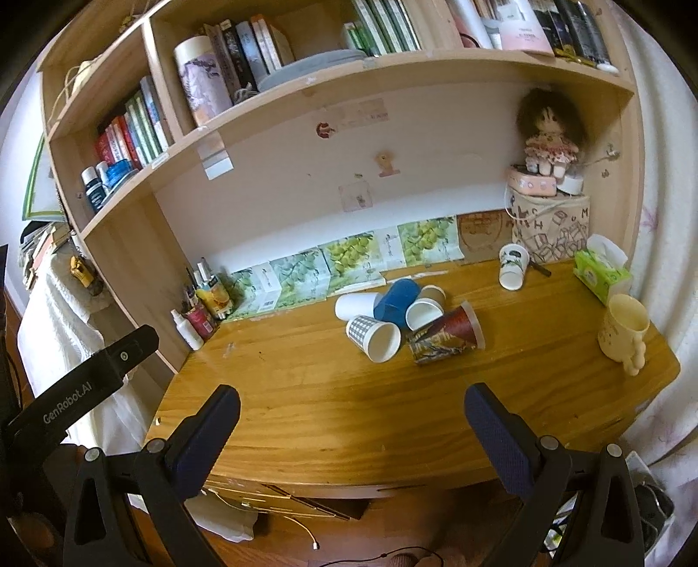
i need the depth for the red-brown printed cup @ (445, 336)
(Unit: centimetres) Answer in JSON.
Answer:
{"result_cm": 38.0}
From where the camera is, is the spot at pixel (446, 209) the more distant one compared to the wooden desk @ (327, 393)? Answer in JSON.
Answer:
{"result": true}
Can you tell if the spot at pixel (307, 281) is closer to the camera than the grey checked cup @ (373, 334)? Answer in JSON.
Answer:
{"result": false}
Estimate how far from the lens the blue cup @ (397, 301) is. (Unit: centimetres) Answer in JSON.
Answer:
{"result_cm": 48.4}
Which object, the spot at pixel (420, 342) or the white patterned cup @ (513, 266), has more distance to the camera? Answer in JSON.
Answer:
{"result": "white patterned cup @ (513, 266)"}
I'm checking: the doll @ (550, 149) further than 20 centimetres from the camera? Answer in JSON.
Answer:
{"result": true}
